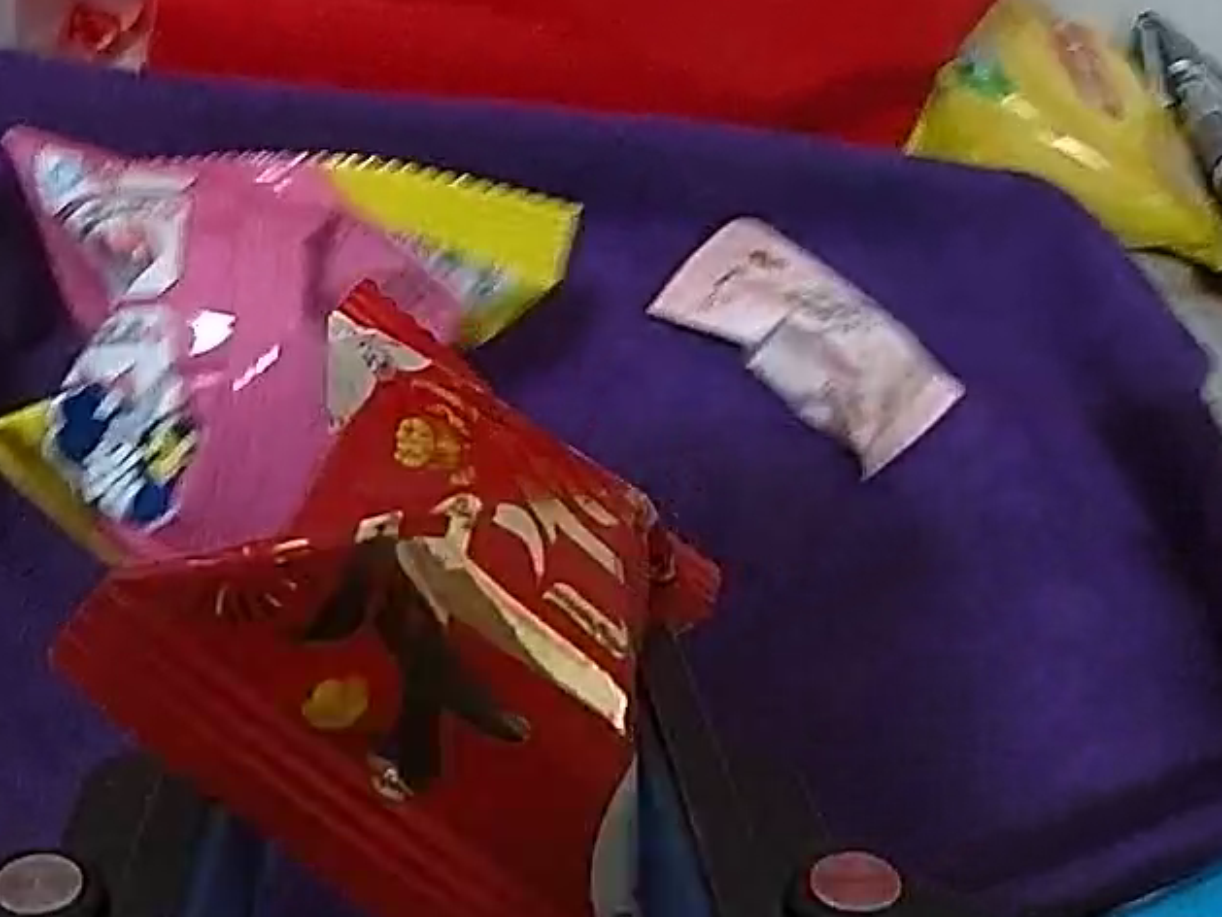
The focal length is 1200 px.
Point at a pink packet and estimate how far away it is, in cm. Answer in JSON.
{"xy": [206, 272], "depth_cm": 17.8}
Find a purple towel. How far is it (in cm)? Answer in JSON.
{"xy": [1048, 667], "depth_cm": 24.7}
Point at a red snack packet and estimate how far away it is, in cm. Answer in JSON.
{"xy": [401, 684], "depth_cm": 8.8}
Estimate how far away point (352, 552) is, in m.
0.09
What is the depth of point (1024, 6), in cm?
40.5
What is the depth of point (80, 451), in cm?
18.9
